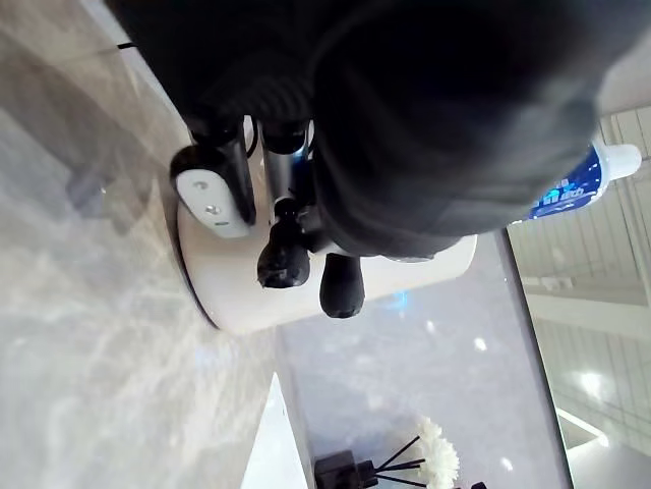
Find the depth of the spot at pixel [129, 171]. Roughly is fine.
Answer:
4 inches
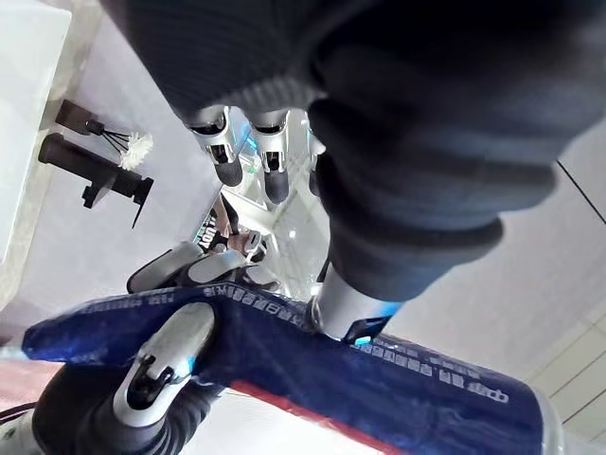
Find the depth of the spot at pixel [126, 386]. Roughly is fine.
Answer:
5 inches
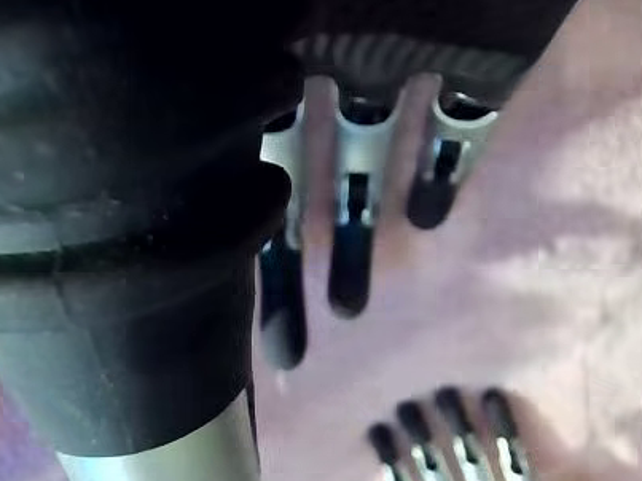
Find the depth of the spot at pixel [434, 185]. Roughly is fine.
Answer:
5 inches
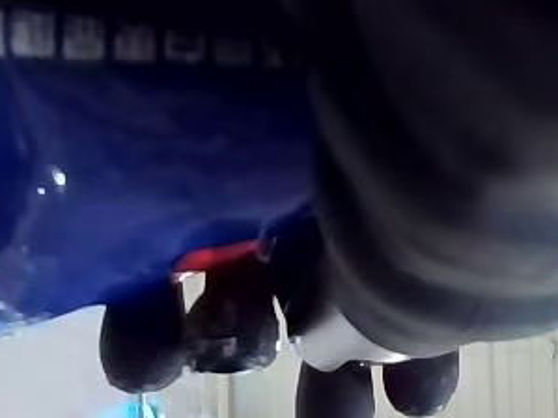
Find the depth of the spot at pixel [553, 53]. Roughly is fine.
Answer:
2 inches
